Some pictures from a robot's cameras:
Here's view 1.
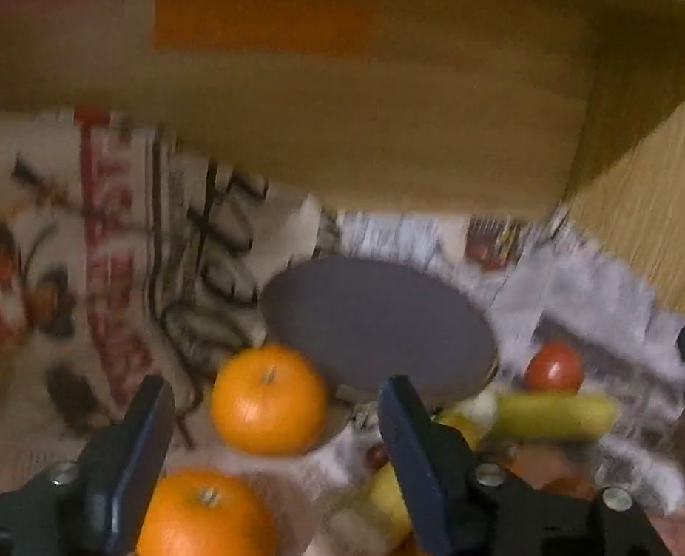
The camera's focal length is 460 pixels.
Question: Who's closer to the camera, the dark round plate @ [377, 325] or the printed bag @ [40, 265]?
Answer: printed bag

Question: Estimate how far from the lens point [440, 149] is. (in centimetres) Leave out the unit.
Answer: 49.2

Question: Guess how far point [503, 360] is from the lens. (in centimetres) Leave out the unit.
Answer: 36.5

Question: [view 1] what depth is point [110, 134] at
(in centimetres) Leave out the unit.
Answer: 27.4

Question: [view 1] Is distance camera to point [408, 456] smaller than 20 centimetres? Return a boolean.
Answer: true

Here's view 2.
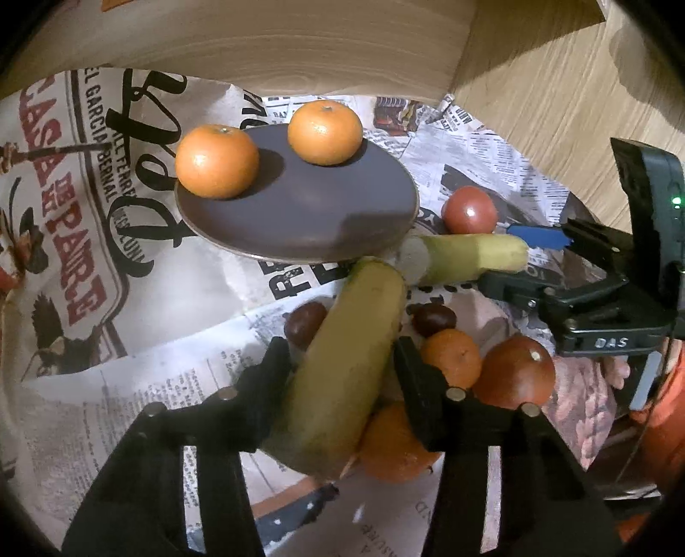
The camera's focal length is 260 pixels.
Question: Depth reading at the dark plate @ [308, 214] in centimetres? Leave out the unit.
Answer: 18.6

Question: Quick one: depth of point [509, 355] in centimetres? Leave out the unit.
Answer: 11.0

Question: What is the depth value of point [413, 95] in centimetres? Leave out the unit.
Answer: 35.3

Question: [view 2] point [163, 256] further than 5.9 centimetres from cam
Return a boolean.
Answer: true

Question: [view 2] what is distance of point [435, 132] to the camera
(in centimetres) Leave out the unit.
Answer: 38.3

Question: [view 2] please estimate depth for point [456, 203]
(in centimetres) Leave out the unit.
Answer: 19.2

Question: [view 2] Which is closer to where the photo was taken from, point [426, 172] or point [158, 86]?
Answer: point [158, 86]

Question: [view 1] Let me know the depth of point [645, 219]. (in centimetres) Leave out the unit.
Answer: 44.5

